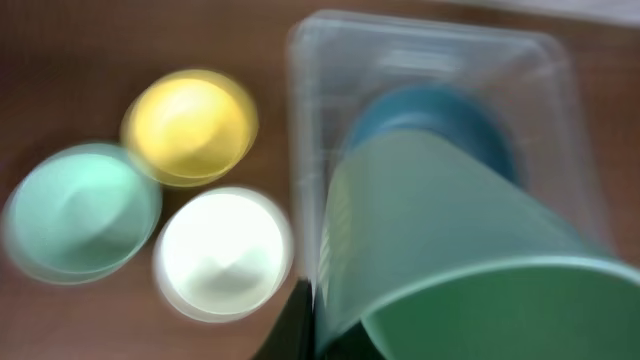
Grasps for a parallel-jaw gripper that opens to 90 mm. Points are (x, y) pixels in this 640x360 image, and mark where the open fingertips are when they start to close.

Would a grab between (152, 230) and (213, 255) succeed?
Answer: Yes

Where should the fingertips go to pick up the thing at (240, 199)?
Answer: [[220, 180], [227, 234]]

